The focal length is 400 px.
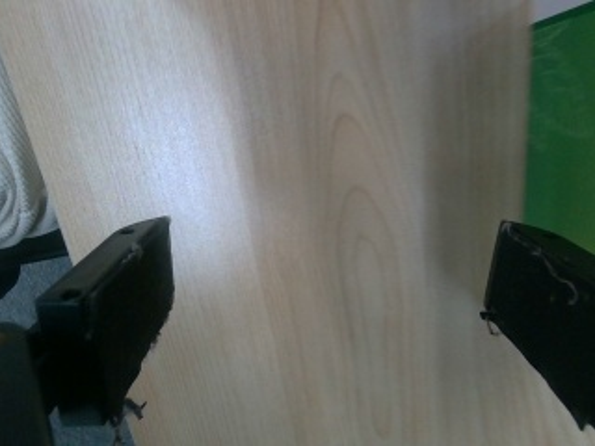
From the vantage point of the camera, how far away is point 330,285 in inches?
7.03

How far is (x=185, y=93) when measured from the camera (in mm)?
156

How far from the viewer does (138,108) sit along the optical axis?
6.17 inches

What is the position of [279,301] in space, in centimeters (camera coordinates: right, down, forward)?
(-0.8, 3.5, 18.0)

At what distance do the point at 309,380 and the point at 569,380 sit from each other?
0.439 ft

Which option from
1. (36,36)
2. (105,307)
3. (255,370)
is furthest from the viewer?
(255,370)

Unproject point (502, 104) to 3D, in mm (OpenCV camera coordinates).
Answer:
(81, -46, 160)

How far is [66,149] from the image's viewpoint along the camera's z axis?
0.16m

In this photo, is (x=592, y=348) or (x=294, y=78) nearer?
(x=592, y=348)

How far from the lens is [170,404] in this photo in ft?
0.63

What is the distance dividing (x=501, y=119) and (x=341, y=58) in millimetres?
68

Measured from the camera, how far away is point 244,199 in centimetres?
16.7

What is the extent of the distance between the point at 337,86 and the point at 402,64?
2.6 cm

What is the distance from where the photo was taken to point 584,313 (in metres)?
0.07

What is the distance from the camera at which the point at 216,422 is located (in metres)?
0.20

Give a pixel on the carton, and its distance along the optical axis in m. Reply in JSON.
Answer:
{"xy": [586, 119], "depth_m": 0.130}

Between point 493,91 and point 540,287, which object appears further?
point 493,91
